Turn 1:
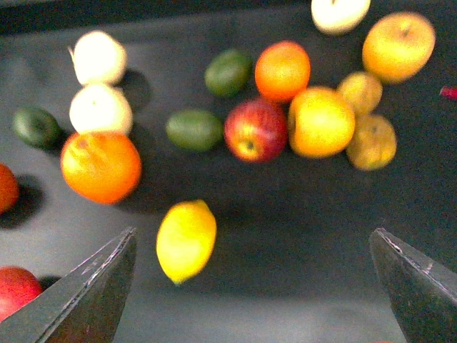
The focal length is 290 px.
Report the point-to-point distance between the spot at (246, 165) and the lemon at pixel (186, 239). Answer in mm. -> Approx. 145 millimetres
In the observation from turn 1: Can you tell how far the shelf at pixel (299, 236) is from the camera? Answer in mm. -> Approx. 345 millimetres
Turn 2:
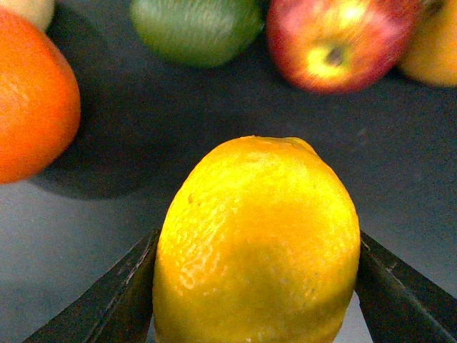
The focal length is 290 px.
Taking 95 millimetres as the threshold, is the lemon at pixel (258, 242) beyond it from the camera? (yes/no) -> No
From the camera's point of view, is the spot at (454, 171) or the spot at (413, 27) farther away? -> The spot at (454, 171)
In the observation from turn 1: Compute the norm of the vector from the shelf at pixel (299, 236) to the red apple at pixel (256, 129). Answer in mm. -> Approx. 141 millimetres
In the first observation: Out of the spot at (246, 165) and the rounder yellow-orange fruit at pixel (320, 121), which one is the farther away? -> The spot at (246, 165)
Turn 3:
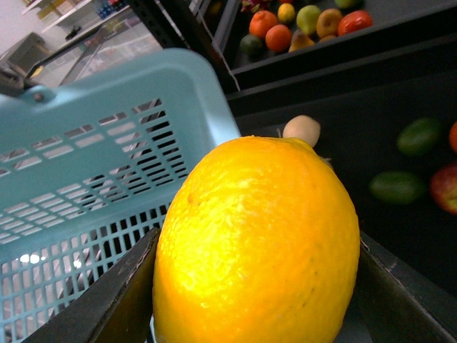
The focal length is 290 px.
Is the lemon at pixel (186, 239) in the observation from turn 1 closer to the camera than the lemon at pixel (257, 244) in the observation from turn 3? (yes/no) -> No
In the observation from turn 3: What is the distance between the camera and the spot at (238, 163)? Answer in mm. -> Approx. 75 millimetres
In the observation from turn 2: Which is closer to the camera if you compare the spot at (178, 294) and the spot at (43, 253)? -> The spot at (178, 294)
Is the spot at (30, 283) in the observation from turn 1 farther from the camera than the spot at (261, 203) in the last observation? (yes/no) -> Yes
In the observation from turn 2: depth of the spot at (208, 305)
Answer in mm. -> Approx. 69 millimetres
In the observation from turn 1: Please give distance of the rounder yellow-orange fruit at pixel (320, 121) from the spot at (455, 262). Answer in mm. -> Approx. 214 millimetres
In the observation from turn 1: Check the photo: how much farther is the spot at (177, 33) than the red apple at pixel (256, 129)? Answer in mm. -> Approx. 201 millimetres
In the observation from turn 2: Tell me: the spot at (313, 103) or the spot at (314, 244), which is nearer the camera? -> The spot at (314, 244)
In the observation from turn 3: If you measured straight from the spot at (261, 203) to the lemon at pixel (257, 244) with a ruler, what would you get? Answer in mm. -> Approx. 10 millimetres
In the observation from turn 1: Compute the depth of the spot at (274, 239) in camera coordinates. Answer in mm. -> Approx. 348 millimetres
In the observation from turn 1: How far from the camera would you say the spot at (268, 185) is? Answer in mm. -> Approx. 380 millimetres
